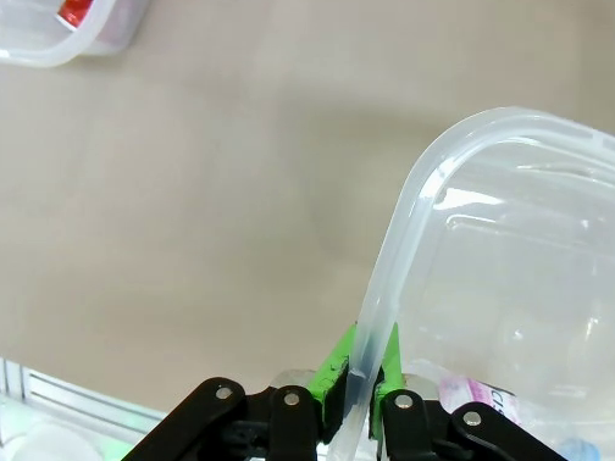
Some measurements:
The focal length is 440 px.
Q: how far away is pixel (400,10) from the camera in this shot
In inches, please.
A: Pixel (400,10) sits about 11.4 inches away.
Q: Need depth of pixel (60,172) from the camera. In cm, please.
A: Its depth is about 31.0 centimeters.
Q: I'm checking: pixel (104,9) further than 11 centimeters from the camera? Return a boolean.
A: True
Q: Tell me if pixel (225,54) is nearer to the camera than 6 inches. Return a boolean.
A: False
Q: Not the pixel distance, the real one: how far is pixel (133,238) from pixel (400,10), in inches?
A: Close to 10.2 inches.
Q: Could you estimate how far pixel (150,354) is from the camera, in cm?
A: Looks like 34.0 centimeters.
